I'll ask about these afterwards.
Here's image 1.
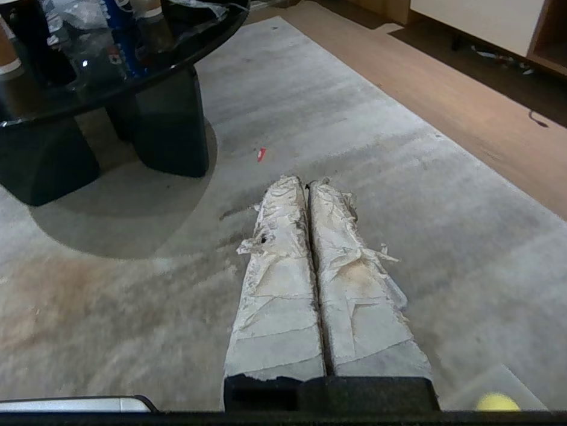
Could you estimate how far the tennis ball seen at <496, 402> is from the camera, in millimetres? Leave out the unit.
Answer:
615
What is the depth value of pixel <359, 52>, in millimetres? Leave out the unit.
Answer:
1669
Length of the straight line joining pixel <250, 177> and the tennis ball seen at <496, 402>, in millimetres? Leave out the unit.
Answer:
798
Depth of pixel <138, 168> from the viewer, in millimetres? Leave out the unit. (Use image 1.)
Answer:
1235
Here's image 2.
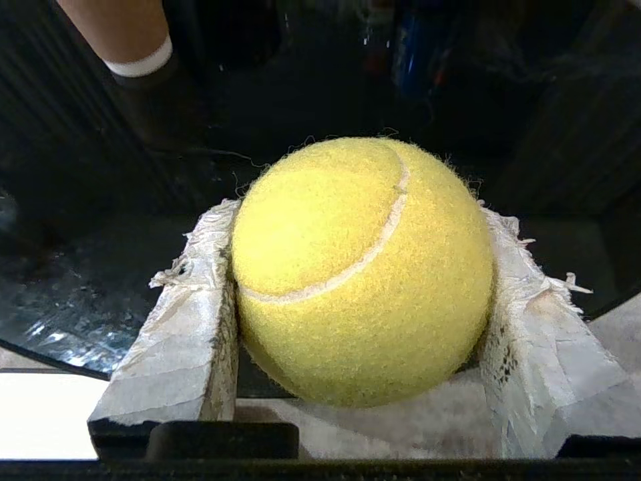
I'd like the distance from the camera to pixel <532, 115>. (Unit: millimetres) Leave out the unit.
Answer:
315
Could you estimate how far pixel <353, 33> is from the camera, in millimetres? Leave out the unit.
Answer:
353
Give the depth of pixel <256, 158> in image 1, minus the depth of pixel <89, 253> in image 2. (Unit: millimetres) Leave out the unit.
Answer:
927
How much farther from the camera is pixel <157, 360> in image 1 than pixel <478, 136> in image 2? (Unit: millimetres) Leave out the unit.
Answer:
463
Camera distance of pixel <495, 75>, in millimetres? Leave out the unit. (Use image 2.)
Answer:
331
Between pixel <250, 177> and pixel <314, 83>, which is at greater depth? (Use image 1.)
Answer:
pixel <314, 83>
